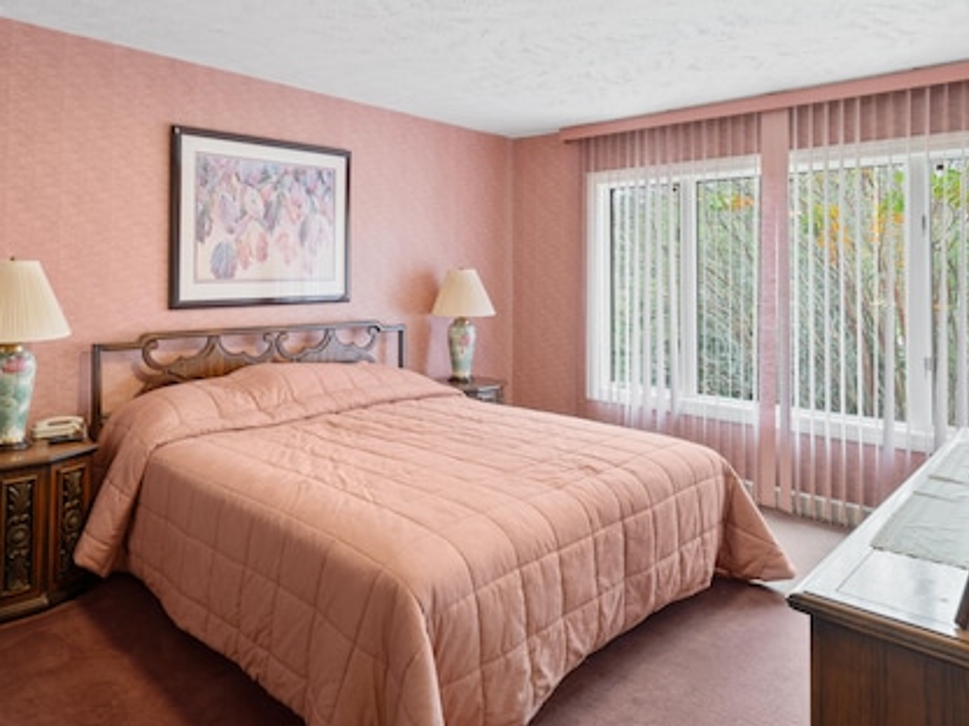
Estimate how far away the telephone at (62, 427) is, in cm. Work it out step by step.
Opposite edges: (31, 431), (86, 426)
Actual span across the view ≈ 23.5 cm
Span in pixels = √((86 - 31)² + (431 - 426)²) = 55 px
Focal length ≈ 670 px
Distance from the camera = focal length × actual span / span in pixels = 670 × 23.5 / 55 = 286.3 cm
